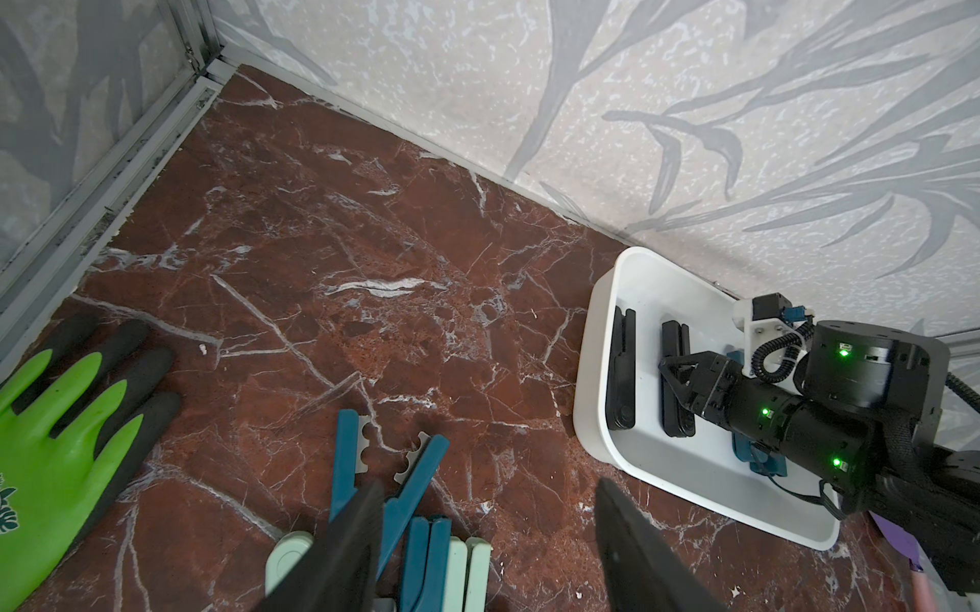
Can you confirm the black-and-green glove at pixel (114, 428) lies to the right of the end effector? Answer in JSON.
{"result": false}
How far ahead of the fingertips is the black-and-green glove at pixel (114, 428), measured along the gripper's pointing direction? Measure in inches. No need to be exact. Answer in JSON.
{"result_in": 4}
